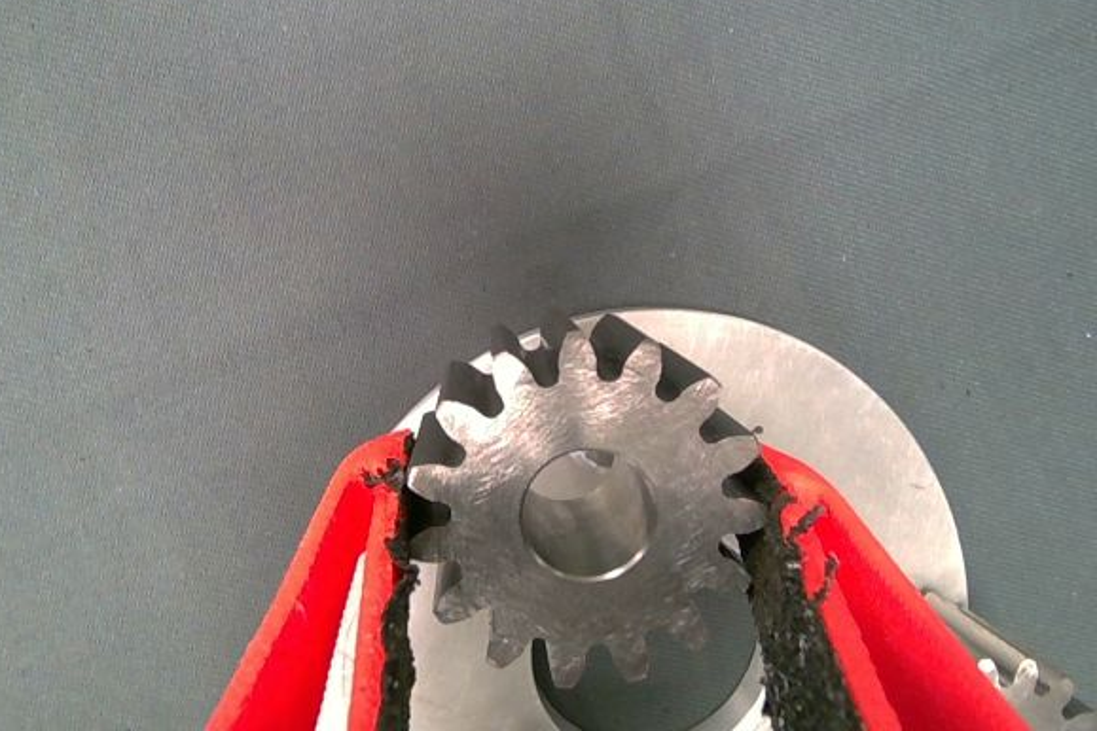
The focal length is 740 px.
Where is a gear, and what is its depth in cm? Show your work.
Pixel: (624, 493)
Edge pixels: (452, 513), (731, 489)
Size in pixels = √((731 - 452)² + (513 - 489)²) = 280 px
Real size ≈ 3.2 cm
Distance = focal length × real size / size in pixels = 740 × 3.2 / 280 = 8.5 cm
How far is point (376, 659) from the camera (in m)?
0.066
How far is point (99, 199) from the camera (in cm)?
14.3
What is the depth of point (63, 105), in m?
0.141
